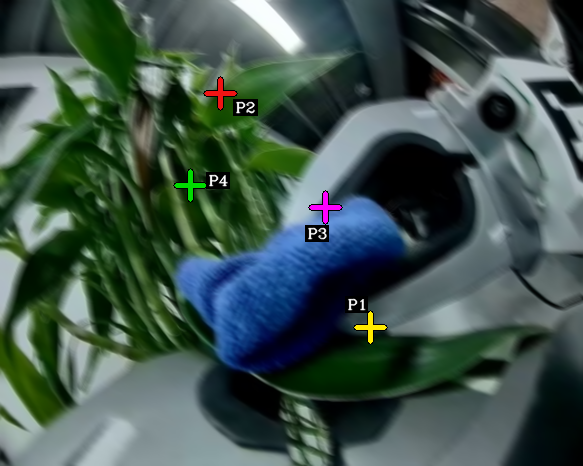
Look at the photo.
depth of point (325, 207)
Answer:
Around 80 mm
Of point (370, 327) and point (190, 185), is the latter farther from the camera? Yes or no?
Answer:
Yes
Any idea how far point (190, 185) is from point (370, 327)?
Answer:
Around 240 mm
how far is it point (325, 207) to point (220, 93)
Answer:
Around 216 mm
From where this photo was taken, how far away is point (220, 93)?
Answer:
Around 171 mm
